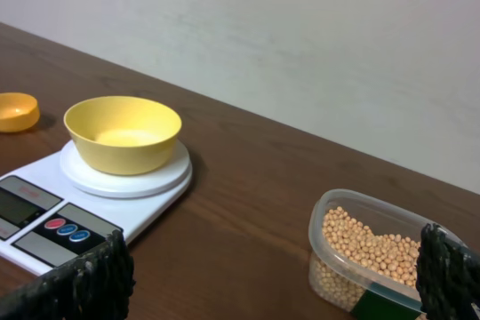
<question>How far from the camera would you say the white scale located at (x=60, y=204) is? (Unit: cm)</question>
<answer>Somewhere near 28.0 cm.</answer>
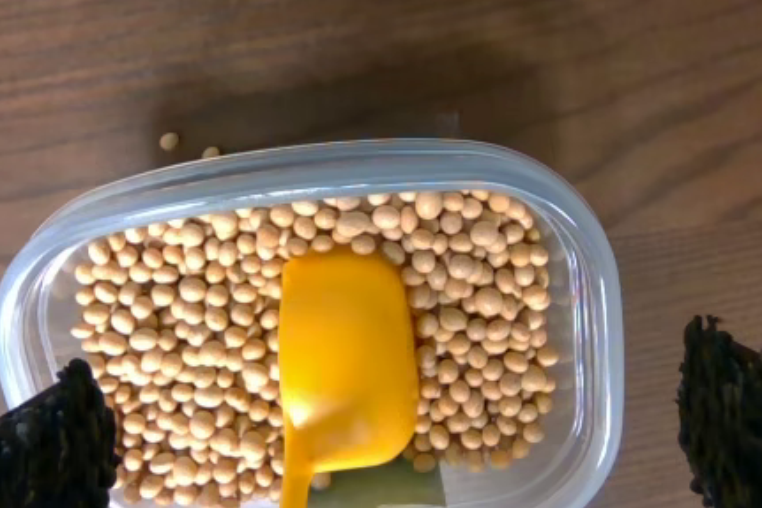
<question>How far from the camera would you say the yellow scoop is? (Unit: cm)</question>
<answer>Somewhere near 15.1 cm.</answer>
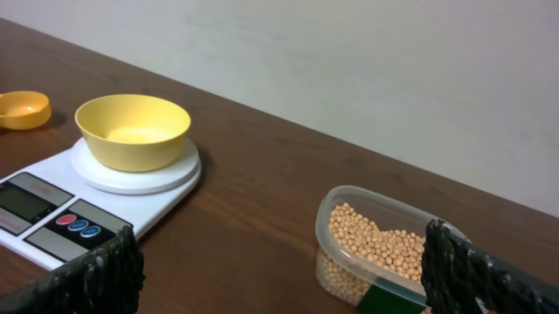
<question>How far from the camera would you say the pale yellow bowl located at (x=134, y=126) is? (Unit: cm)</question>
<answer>Somewhere near 35.7 cm.</answer>
